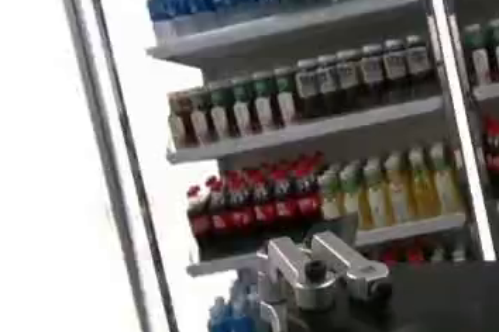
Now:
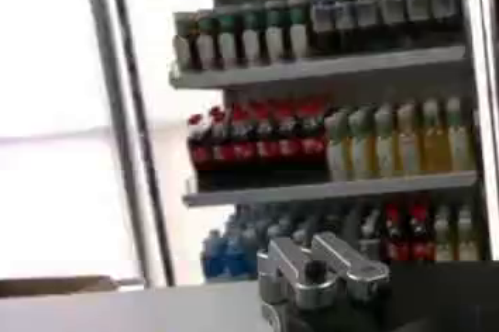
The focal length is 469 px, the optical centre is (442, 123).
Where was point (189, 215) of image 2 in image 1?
[194, 285]
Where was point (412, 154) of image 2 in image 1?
[402, 201]
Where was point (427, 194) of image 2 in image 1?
[421, 239]
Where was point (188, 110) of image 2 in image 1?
[186, 183]
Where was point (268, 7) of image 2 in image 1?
[256, 79]
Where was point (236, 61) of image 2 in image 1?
[228, 132]
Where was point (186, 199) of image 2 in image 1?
[190, 269]
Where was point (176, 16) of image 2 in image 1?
[170, 95]
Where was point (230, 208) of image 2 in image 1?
[233, 274]
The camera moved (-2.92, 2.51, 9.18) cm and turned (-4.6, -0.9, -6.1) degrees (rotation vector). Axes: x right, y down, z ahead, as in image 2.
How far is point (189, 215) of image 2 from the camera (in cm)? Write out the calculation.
In image 1: (194, 285)
Lens distortion: small
With the camera's turn undone = (194, 285) rotated by (4.6, 0.9, 6.1) degrees = (195, 217)
Shift in x = 195 - 189 = 6 px, too small to triangulate
Estimated depth ≈ 209.2 cm
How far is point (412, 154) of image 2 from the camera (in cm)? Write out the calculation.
In image 1: (402, 201)
Lens distortion: small
With the camera's turn undone = (402, 201) rotated by (4.6, 0.9, 6.1) degrees = (404, 158)
Shift in x = 404 - 412 = -8 px, too small to triangulate
Estimated depth ≈ 135.0 cm
